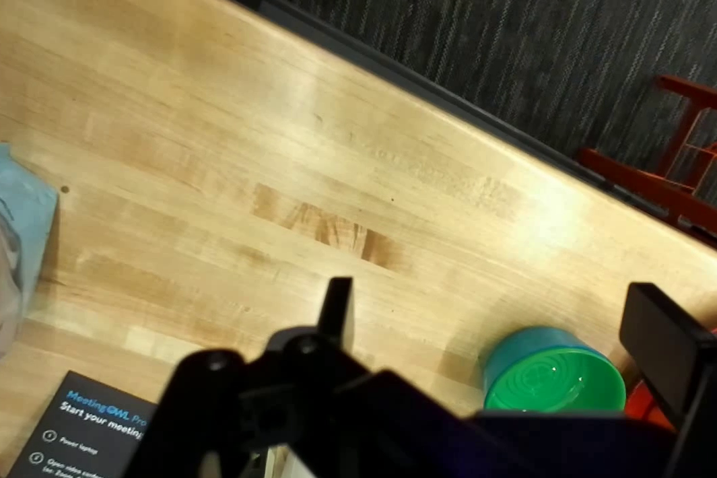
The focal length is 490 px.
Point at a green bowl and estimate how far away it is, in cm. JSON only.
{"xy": [548, 374], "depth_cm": 45.2}
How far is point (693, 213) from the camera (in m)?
1.066
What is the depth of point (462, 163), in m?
0.375
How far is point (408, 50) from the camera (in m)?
1.225
